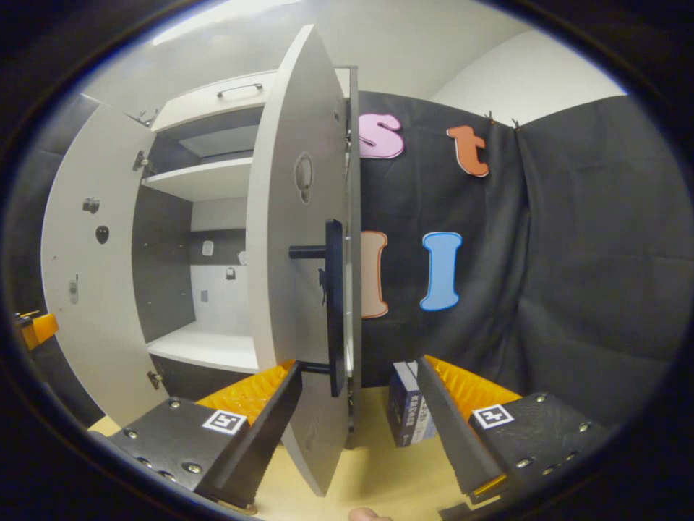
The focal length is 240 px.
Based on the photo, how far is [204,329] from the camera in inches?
22.79

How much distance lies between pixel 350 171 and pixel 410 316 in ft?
1.89

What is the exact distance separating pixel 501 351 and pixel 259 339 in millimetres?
953

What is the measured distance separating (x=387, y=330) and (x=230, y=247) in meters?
0.59

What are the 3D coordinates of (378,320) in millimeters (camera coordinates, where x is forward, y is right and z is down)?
(734, 103, 226)

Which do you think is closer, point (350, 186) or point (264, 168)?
point (264, 168)

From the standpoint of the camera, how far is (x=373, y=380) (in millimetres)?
738

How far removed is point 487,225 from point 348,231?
1.990 feet

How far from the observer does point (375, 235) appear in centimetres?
72.7

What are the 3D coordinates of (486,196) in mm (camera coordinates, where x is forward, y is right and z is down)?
(710, 508, -271)

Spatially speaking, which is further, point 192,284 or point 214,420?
point 192,284

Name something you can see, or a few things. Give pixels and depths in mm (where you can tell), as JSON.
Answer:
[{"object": "dark blue box", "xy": [410, 412], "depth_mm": 392}, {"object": "wooden tabletop", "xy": [382, 470]}]

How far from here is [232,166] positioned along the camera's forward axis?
372 millimetres

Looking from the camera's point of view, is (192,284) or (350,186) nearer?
(350,186)

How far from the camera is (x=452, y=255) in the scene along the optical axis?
0.72 metres

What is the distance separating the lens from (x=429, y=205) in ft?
2.37

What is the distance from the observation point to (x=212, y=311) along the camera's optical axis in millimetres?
644

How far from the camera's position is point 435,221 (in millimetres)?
723
